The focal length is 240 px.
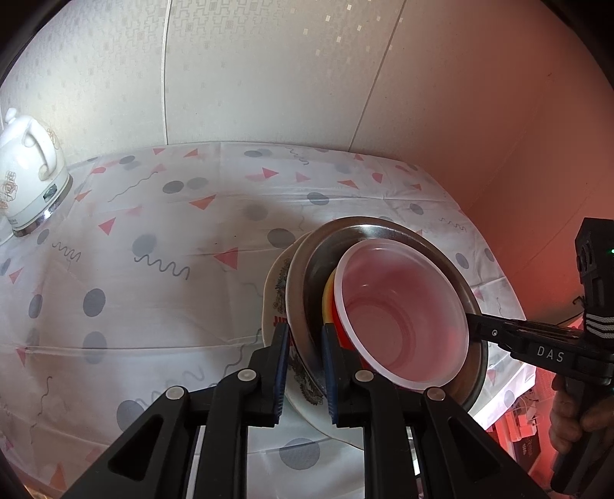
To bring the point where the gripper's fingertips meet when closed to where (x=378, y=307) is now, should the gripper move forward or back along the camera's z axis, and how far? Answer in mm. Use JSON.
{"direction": "forward", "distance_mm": 62}

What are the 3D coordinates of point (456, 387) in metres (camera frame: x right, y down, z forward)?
(0.108, 0.085, 0.128)

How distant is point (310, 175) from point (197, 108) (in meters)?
0.239

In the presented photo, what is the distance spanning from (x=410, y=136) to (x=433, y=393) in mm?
611

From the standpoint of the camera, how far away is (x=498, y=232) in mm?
751

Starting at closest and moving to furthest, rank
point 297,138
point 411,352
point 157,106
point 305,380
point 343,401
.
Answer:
point 343,401, point 305,380, point 411,352, point 157,106, point 297,138

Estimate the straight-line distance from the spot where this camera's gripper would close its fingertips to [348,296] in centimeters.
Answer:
6.0

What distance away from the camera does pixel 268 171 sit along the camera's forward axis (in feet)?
1.095

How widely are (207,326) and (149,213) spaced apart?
16.8 cm

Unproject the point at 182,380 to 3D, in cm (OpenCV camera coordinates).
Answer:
(-9.7, 8.8, 15.2)

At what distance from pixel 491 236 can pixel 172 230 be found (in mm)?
1116

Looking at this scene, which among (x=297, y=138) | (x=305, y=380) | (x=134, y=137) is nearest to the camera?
(x=305, y=380)

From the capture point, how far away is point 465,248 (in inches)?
13.56

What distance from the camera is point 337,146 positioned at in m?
0.475

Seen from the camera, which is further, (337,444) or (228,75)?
(228,75)

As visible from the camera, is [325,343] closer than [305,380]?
Yes

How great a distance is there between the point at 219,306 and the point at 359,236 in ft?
0.438

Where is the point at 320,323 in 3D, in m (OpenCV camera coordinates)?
(0.008, 0.032, 0.133)

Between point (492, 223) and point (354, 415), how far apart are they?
109.1 centimetres

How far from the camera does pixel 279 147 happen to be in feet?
1.278

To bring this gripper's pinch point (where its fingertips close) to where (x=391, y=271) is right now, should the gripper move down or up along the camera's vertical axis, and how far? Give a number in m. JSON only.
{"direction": "up", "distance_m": 0.033}

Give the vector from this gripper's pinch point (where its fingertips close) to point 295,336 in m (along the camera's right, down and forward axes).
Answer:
(-0.005, 0.000, -0.014)

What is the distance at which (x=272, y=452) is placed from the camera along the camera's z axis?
13.6 cm

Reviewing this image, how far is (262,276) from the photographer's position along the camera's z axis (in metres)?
0.225

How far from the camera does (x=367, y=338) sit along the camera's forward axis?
17.6 cm

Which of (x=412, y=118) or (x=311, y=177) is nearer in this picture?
(x=311, y=177)

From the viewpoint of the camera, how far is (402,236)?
190mm
